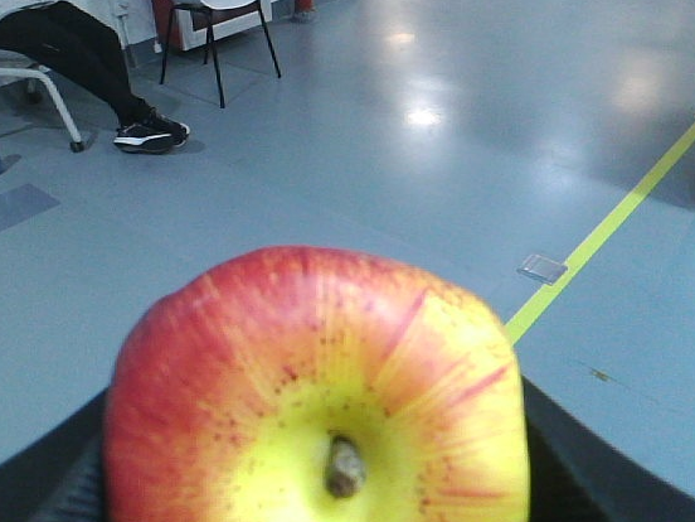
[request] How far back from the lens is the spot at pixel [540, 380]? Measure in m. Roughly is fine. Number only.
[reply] 1.6
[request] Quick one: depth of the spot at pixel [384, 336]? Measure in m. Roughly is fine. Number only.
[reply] 0.1
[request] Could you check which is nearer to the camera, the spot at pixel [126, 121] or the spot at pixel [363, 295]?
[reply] spot at pixel [363, 295]
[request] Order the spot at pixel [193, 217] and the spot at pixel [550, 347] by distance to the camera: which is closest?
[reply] spot at pixel [550, 347]
